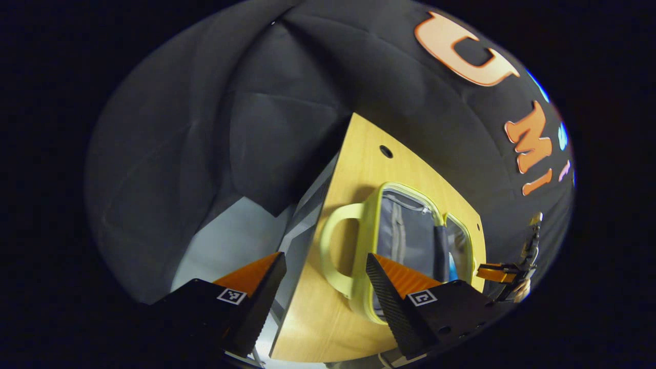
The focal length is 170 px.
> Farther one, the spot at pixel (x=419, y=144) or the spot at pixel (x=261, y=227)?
spot at pixel (x=261, y=227)
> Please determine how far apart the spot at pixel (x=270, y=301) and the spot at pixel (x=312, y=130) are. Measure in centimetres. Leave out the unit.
61.0
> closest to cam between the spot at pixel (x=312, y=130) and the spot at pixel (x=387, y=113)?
spot at pixel (x=387, y=113)
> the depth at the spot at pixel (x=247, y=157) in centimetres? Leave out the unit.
62.1
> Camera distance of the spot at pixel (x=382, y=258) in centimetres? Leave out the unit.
12.9
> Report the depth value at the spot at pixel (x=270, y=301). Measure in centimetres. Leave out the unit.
8.6
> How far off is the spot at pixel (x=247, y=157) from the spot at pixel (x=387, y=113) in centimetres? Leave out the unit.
57.7
